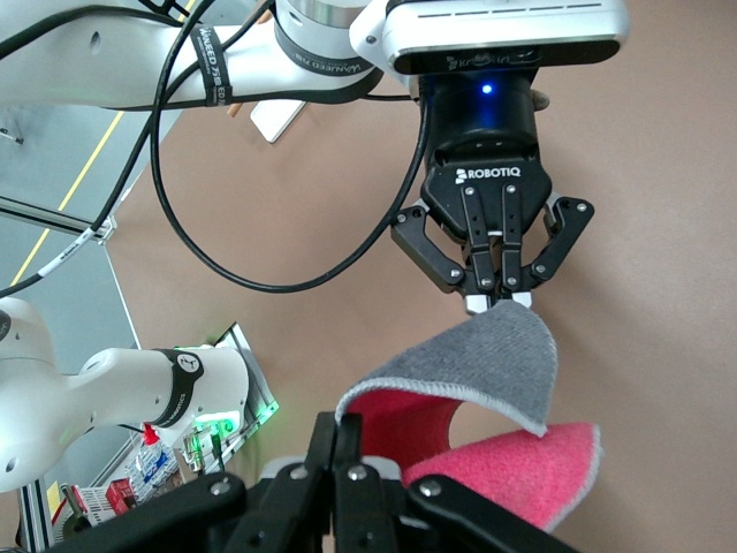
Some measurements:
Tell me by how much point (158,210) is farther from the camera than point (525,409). Roughly 94.2 cm
